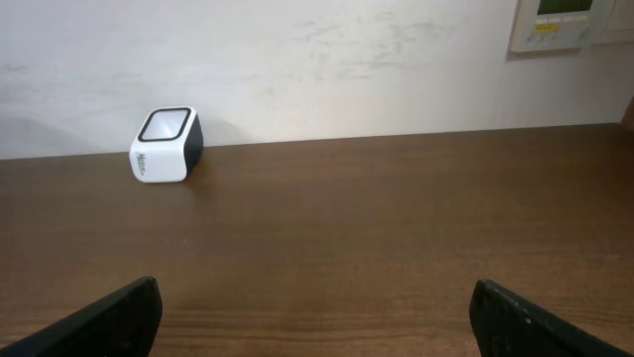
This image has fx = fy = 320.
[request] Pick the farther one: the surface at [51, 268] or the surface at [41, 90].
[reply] The surface at [41, 90].
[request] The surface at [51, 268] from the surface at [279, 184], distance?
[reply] ~296 millimetres.
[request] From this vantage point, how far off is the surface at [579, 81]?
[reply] ~582 millimetres.
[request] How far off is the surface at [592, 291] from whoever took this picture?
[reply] ~290 millimetres.
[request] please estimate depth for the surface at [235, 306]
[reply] ~300 millimetres.
